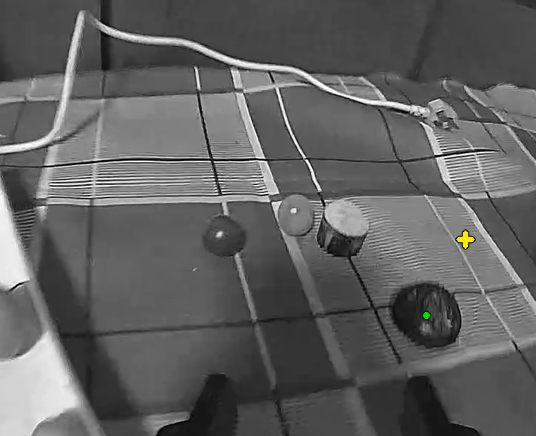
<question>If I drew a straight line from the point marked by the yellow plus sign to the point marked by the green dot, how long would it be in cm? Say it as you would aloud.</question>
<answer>twelve centimetres</answer>
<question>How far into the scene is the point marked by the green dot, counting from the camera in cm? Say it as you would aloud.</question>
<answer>twenty-five centimetres</answer>
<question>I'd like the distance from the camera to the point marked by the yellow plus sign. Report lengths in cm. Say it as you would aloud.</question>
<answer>thirty-five centimetres</answer>
